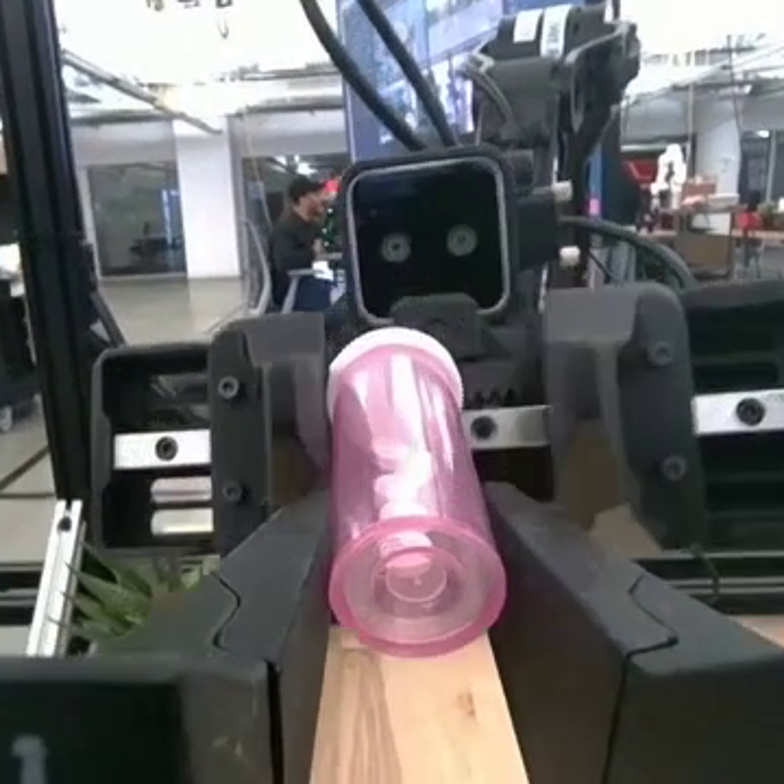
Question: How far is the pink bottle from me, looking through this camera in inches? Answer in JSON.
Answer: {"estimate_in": 3.5}

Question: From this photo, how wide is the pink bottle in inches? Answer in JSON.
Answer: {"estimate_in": 0.8}

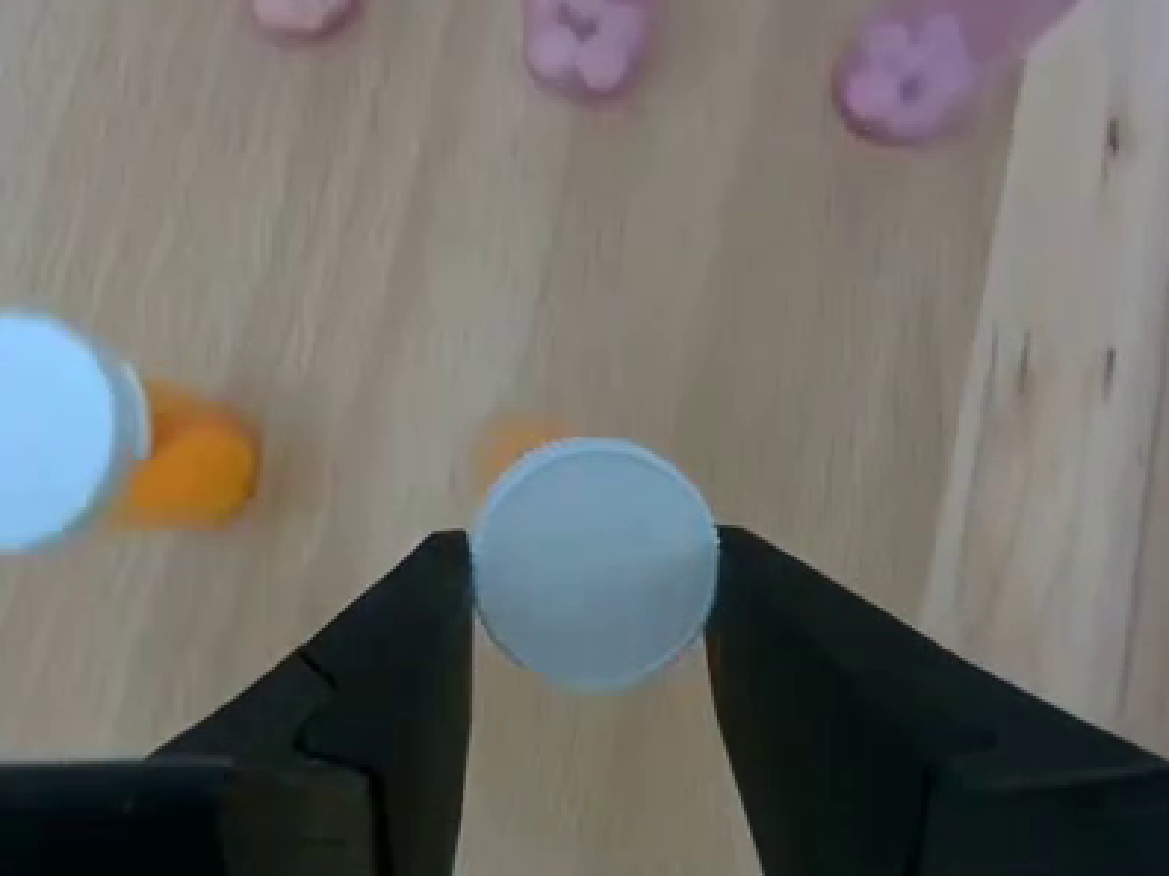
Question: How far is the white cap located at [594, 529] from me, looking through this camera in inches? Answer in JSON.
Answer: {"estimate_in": 3.9}

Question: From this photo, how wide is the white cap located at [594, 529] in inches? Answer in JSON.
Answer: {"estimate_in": 1.0}

